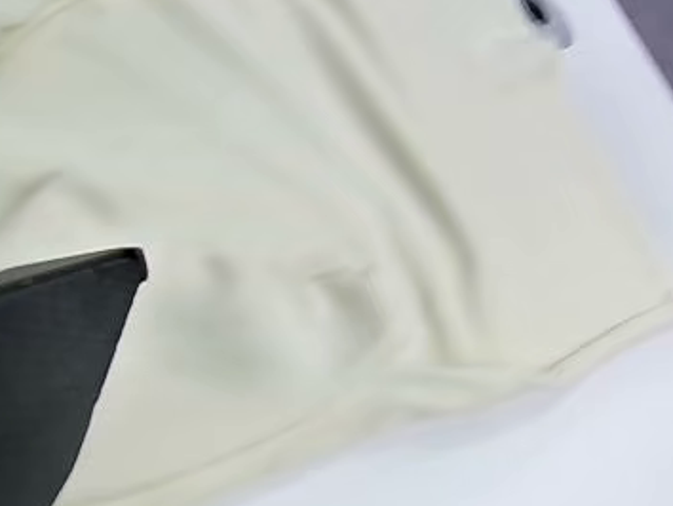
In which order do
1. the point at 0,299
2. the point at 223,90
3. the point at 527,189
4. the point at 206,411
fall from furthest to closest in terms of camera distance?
the point at 527,189
the point at 223,90
the point at 206,411
the point at 0,299

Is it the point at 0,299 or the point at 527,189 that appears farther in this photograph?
the point at 527,189

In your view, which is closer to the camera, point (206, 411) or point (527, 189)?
point (206, 411)

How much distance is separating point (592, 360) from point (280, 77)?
20.0 cm

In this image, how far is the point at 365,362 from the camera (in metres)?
0.21

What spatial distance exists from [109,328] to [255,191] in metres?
0.13

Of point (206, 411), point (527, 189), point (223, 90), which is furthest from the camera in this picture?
point (527, 189)

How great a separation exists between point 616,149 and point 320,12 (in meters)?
0.22

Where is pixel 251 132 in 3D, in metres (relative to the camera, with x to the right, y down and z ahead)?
(-0.033, -0.048, 0.236)

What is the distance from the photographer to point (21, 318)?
7.6 cm

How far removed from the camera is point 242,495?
179 millimetres

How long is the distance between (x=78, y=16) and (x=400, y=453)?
0.635 ft

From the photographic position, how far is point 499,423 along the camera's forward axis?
0.23 metres

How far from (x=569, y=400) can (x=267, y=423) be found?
14.5 cm

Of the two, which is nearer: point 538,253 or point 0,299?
point 0,299

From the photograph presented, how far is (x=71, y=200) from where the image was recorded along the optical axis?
189 millimetres

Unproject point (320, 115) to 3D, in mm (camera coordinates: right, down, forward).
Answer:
(-7, -62, 259)

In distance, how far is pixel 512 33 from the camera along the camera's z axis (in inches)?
14.56

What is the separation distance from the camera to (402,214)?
0.26 m

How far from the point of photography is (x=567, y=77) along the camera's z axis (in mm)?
382

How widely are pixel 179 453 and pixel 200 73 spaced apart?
0.14 m

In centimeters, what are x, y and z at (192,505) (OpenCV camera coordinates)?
(-3.9, 7.0, 17.2)

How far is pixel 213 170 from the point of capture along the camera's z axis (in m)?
0.22
